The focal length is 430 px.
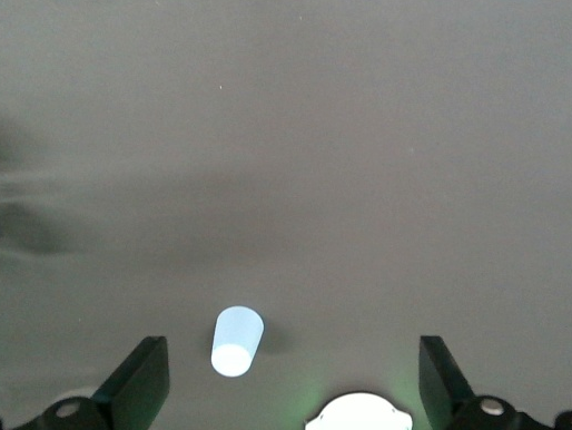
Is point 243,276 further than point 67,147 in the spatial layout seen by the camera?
Yes

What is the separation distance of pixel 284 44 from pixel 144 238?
0.347m

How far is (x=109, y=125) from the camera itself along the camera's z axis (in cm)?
59.0

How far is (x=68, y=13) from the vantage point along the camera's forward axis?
0.538 m

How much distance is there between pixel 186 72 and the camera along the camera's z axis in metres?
0.558

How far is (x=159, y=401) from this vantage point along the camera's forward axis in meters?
0.149

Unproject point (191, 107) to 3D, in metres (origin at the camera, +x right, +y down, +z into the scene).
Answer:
(-0.124, -0.143, 0.575)

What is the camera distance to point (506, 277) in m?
0.653

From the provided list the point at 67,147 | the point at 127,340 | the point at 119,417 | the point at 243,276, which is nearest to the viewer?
the point at 119,417

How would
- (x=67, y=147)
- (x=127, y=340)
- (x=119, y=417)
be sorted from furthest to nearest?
(x=127, y=340) > (x=67, y=147) > (x=119, y=417)

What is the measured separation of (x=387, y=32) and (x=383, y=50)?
22 mm

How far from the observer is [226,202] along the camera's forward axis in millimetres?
626

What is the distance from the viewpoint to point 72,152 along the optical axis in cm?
60.8

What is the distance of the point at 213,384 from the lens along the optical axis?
761mm

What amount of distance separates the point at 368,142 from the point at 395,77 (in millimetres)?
91

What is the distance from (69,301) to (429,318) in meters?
0.574

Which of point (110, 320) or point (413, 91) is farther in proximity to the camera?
point (110, 320)

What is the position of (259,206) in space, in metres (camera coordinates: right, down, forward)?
(-0.037, -0.012, 0.627)

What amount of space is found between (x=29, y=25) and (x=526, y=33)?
625 mm

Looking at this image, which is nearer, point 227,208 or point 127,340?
point 227,208

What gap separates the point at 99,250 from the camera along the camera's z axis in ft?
2.186

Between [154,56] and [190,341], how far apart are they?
44.6 cm

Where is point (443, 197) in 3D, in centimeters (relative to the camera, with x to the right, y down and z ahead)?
(22.7, -2.5, 60.7)
